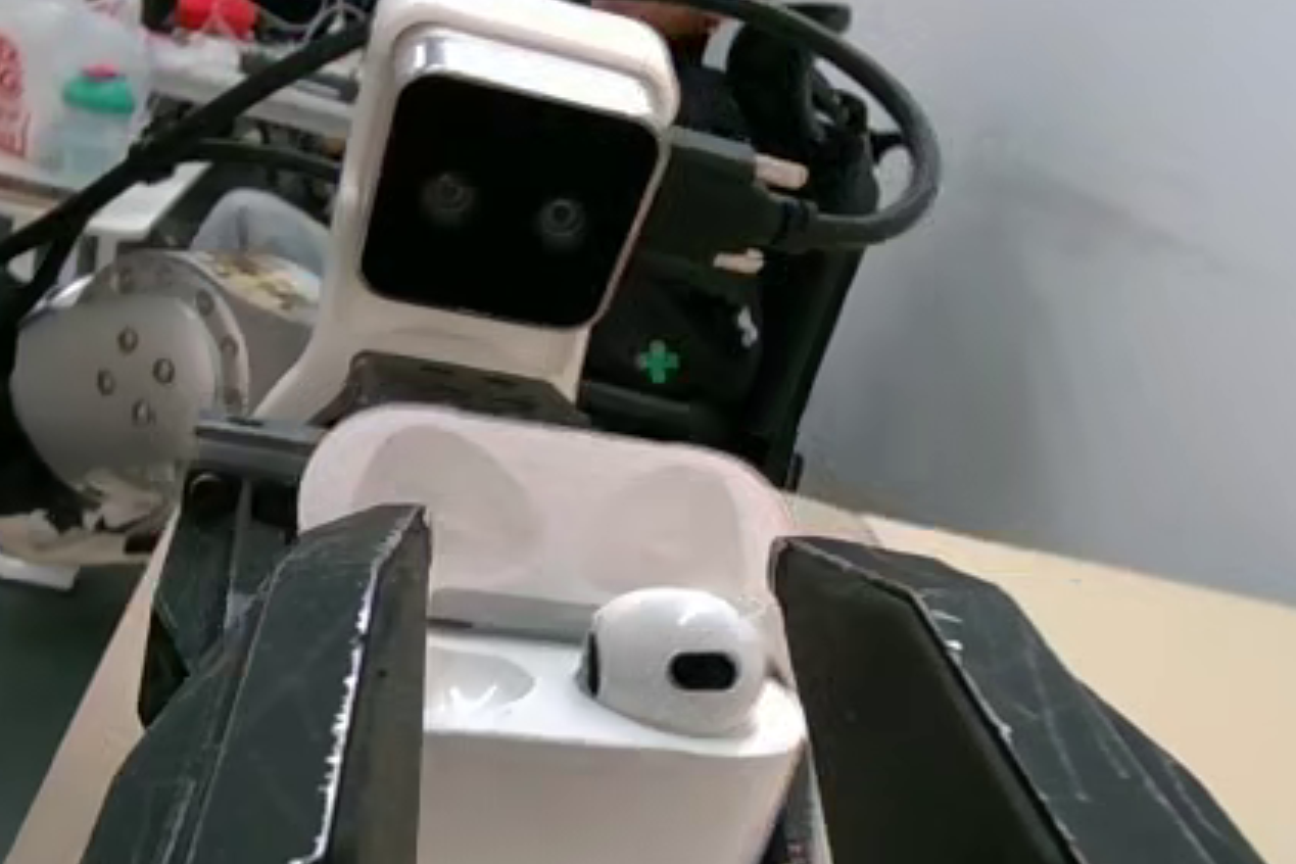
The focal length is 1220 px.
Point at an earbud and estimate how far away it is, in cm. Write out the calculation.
Position in the image: (675, 657)
Edge pixels: (588, 635), (765, 683)
Size in pixels = sqrt((765 - 588)**2 + (683 - 635)**2) = 183 px
True size ~ 1.8 cm
Depth = focal length * true size / size in pixels = 1220 * 1.8 / 183 = 12.0 cm
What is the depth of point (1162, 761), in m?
0.065
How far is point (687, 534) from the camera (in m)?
0.138
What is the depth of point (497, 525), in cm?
13.7
